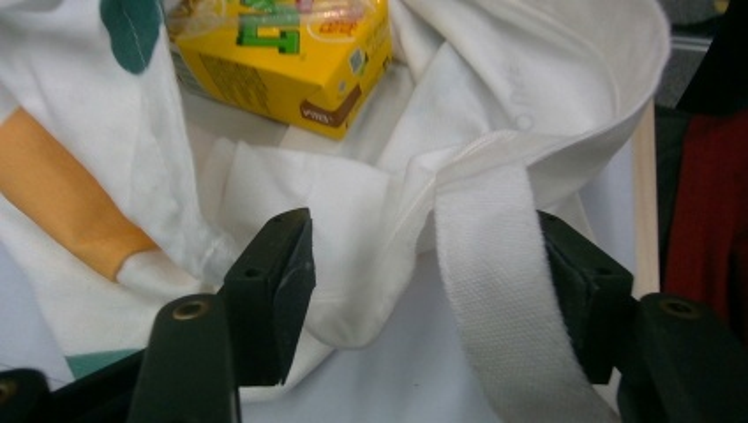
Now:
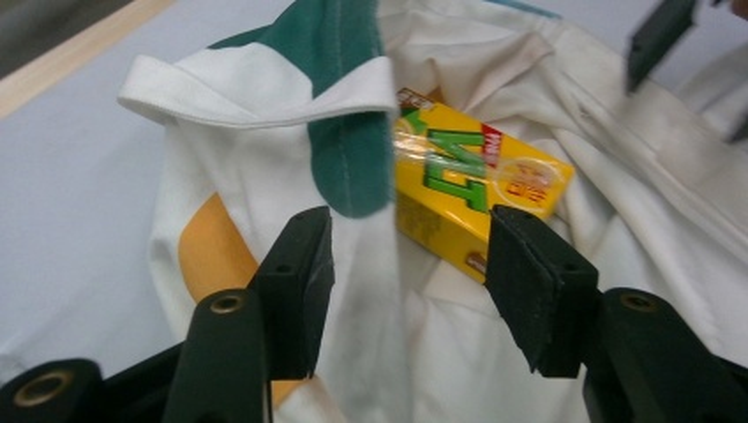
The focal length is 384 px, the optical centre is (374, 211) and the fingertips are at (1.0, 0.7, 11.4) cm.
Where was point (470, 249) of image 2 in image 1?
[300, 99]
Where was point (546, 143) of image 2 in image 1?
out of view
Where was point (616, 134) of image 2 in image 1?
out of view
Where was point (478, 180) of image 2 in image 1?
[292, 29]
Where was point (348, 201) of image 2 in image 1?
[140, 60]
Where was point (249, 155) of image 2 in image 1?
[40, 44]
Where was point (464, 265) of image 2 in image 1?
[303, 120]
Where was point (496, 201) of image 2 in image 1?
[308, 42]
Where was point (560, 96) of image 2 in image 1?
out of view
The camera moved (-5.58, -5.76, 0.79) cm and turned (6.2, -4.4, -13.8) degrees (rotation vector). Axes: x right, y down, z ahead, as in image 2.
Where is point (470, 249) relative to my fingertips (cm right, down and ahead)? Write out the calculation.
Match in image 1: (300, 99)
Lens distortion: small
Without the rotation = (300, 99) rotated by (-6.2, 4.4, 13.8) degrees = (354, 133)
Parallax in x = 354 − 470 = -116 px
Pixels from centre = 354 − 374 = -20 px
Depth = (focal length × move right − pixels from centre × move ahead) / parallax = (384 × (-5.58) − (-20) × 0.79) / (-116) = (-2142.72 − (-15.8)) / (-116) = -2126.92 / (-116) = 18.3 cm
Right of the camera = (x − centre x) × depth / focal length = (470 − 374) × 18.3 / 384 = 4.6 cm
Down from the camera = (y − centre y) × depth / focal length = (249 − 211) × 18.3 / 384 = 1.8 cm
Offset = (right, down, depth) − fingertips = (4.6, 1.8, 18.3) − (1.0, 0.7, 11.4) = (3.6, 1.1, 6.9) cm
Between the fingers? no
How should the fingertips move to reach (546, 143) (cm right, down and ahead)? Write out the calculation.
Match in image 1: out of view, so can't triangulate
Estimated depth ≈ 23.6 cm
Right of the camera = (x − centre x) × depth / focal length = (546 − 374) × 23.6 / 384 = 10.6 cm
Down from the camera = (y − centre y) × depth / focal length = (143 − 211) × 23.6 / 384 = -4.2 cm
Offset = (right, down, depth) − fingertips = (10.6, -4.2, 23.6) − (1.0, 0.7, 11.4) = (9.6, -4.9, 12.2) cm
Between the fingers? no
